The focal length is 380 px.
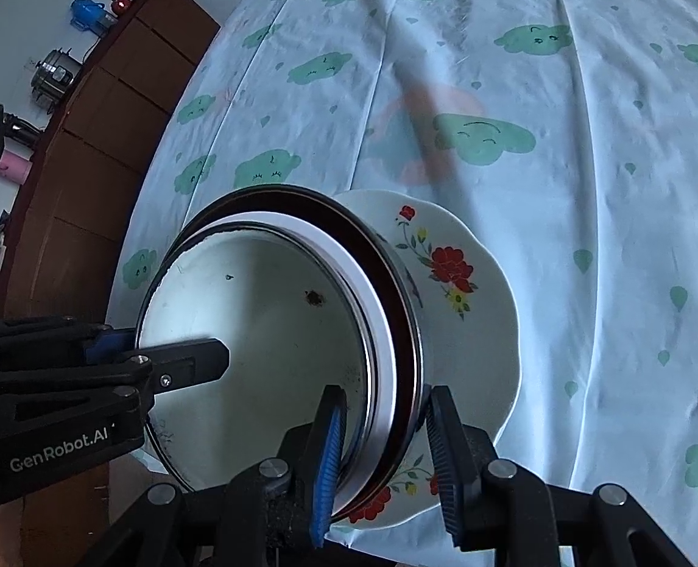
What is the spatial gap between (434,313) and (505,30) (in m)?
0.252

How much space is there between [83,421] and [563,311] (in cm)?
21.1

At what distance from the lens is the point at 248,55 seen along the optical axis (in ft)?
1.330

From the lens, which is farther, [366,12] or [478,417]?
[366,12]

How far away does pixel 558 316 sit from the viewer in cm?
17.7

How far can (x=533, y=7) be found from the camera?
0.239m

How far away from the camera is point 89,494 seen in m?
1.274

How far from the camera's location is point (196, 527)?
6.3 centimetres

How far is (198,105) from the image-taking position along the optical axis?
1.360 ft

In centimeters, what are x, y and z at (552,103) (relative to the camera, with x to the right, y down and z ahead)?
(13.7, -12.7, 21.0)

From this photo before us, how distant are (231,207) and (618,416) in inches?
8.22

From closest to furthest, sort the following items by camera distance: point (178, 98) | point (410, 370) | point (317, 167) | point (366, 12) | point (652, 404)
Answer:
point (410, 370) → point (652, 404) → point (317, 167) → point (366, 12) → point (178, 98)

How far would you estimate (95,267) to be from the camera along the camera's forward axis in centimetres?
161.1

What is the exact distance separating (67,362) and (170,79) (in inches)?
90.98

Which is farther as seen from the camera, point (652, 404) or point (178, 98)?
point (178, 98)

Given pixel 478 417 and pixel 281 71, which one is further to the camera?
pixel 281 71

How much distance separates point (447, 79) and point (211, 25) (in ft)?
8.397

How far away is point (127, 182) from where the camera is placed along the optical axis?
1.720 meters

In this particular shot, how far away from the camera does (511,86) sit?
227mm

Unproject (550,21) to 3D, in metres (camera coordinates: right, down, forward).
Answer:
(0.165, -0.229, 0.227)

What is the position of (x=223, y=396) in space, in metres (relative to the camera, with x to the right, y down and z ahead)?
(-0.058, 0.051, 0.159)

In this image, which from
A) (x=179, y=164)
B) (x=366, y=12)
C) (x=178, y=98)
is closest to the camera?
(x=366, y=12)

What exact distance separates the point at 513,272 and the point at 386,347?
12.6 centimetres
